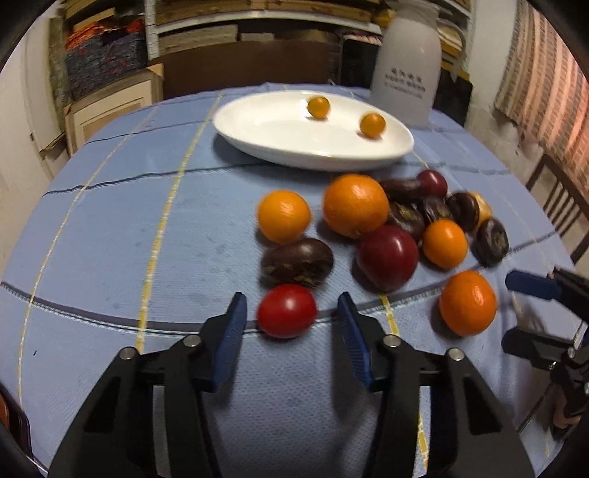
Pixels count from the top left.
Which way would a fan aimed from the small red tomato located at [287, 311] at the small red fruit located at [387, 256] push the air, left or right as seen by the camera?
right
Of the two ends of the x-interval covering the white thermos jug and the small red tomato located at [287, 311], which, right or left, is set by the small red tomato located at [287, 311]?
left
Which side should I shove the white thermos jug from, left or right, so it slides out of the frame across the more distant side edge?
right
